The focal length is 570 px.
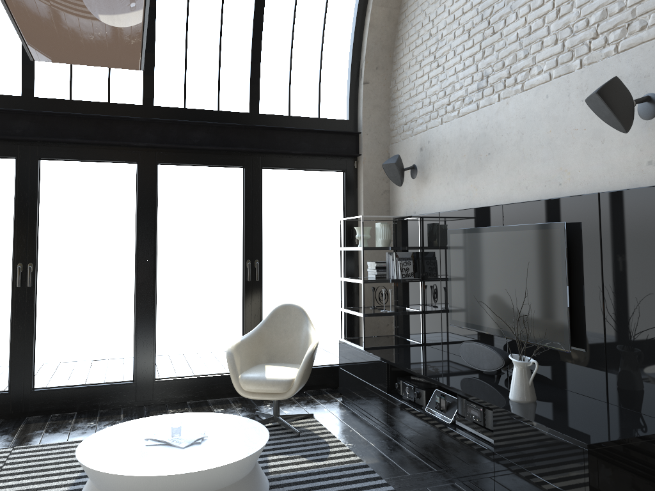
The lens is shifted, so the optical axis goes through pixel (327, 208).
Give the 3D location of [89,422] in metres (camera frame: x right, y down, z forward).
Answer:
(-1.97, 1.77, 4.68)

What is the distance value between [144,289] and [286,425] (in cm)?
185

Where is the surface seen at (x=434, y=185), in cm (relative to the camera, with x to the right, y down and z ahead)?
(97, -21, 511)

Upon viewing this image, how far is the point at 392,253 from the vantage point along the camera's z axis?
5328 mm

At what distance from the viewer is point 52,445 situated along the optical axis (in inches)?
162

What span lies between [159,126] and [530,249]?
3500 millimetres

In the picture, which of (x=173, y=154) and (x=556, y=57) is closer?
(x=556, y=57)

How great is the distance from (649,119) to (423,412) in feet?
7.58

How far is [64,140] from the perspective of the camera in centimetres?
503

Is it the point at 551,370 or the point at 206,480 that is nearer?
the point at 206,480

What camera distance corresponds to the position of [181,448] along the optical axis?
3.17m

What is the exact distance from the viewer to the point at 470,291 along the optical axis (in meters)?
4.28

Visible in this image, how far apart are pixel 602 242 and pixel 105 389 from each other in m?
4.24

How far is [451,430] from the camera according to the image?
11.5 feet

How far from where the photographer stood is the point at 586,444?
8.14ft

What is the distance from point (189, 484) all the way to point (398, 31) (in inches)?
183

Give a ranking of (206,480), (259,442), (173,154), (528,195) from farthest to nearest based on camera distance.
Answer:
(173,154) → (528,195) → (259,442) → (206,480)

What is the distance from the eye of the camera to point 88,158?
16.9 feet

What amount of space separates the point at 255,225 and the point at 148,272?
1097 mm

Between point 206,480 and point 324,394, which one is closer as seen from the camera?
point 206,480

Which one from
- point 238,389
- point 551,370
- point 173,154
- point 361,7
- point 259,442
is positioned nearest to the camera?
point 259,442

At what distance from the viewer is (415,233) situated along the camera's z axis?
207 inches

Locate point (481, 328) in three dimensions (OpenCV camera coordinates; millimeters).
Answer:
(1128, 873, 4132)
